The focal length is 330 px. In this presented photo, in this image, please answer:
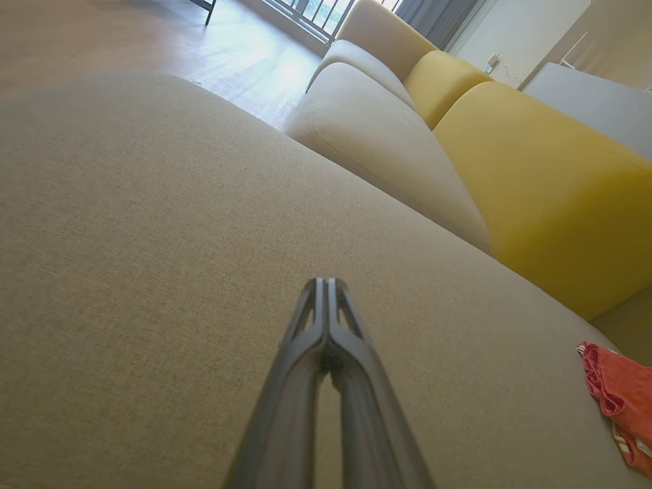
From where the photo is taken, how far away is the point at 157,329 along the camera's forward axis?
18.4 centimetres

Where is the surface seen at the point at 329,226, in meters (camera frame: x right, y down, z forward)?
(0.004, -0.018, 0.341)

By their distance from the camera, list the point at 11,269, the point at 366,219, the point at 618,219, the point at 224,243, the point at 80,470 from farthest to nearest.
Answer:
the point at 618,219, the point at 366,219, the point at 224,243, the point at 11,269, the point at 80,470

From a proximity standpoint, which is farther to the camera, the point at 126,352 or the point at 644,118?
the point at 644,118

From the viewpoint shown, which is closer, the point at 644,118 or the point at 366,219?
the point at 366,219

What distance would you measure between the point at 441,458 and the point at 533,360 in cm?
21.7

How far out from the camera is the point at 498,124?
1187 mm

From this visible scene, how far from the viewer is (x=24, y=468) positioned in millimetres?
126

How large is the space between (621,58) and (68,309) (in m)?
2.304

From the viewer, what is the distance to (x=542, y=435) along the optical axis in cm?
29.5

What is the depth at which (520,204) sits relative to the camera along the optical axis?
2.879 feet

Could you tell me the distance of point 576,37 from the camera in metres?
1.621

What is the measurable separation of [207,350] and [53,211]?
5.03 inches

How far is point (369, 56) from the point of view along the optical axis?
7.430 feet

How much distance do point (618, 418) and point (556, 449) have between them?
0.453 feet

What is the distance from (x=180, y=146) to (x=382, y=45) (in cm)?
278.8

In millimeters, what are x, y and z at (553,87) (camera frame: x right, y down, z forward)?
(1060, -733, 1542)

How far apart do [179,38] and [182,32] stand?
128 mm

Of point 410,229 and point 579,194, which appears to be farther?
point 579,194

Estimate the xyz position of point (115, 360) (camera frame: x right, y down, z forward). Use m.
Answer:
(-0.107, 0.059, 0.164)

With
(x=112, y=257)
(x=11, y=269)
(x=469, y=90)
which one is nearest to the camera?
(x=11, y=269)

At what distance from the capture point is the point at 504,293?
467 millimetres

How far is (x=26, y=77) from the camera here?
867mm
